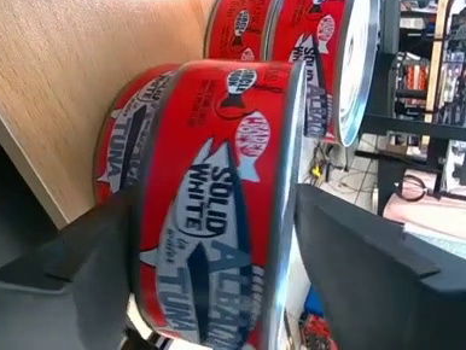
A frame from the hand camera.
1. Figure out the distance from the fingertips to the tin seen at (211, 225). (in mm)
Roughly 20 millimeters
